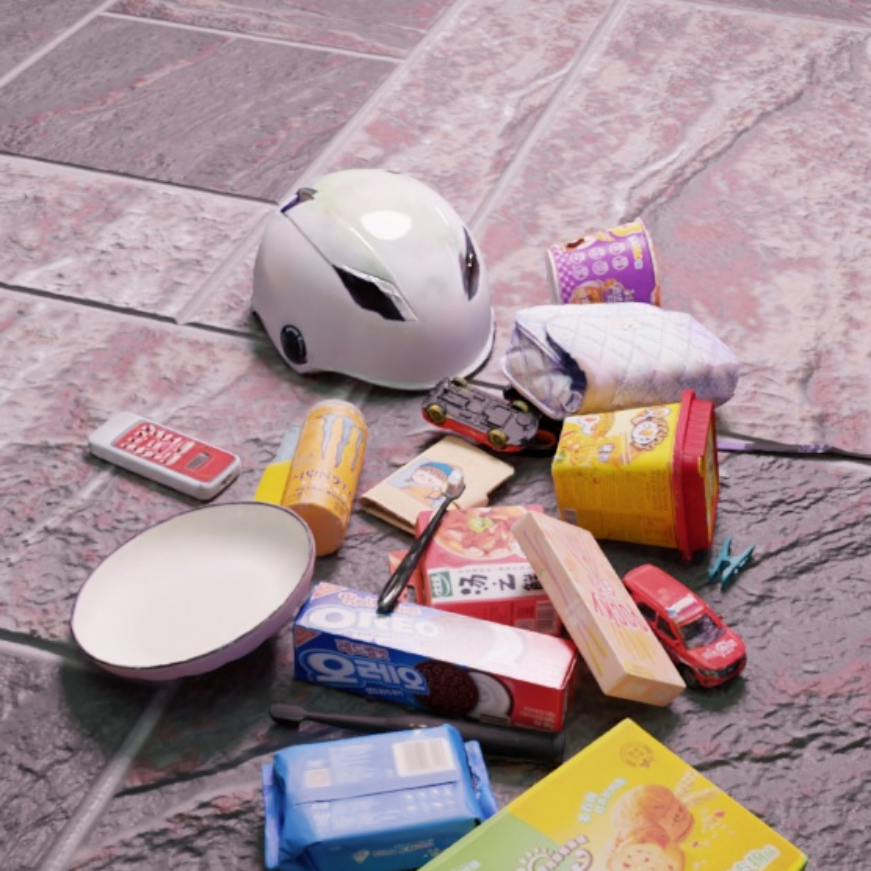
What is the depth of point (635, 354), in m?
1.258
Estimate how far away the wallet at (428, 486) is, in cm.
122.7
